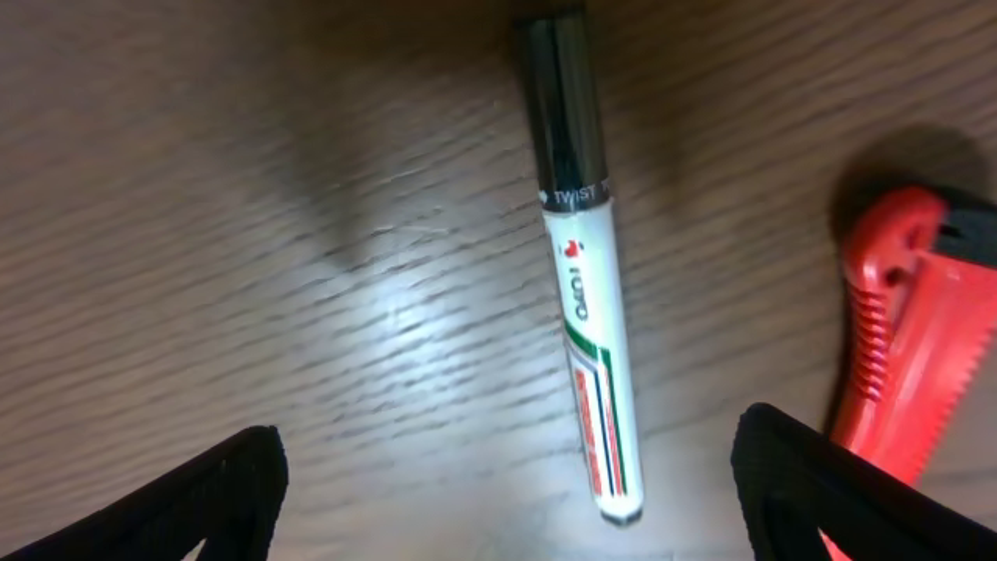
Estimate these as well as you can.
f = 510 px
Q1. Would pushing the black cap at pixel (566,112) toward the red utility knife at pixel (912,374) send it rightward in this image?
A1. yes

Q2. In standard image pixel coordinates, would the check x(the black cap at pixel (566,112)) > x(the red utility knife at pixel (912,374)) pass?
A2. no

